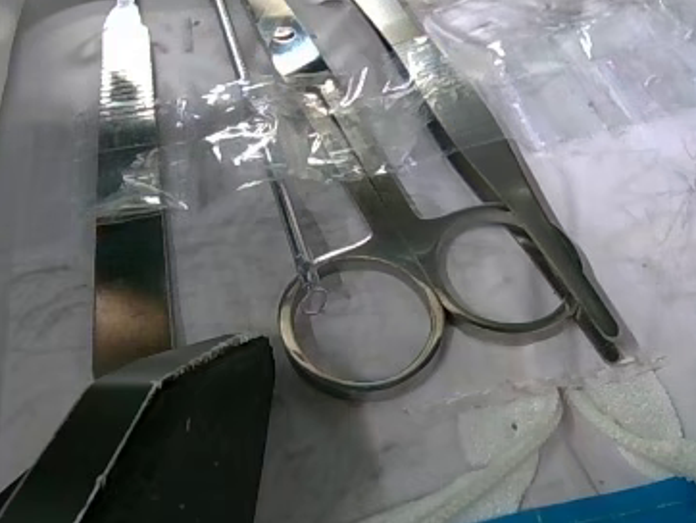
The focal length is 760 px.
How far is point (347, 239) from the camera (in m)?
0.121
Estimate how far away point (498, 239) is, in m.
0.119
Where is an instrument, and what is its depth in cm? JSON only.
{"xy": [135, 329], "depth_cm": 10.9}
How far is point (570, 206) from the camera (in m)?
0.123
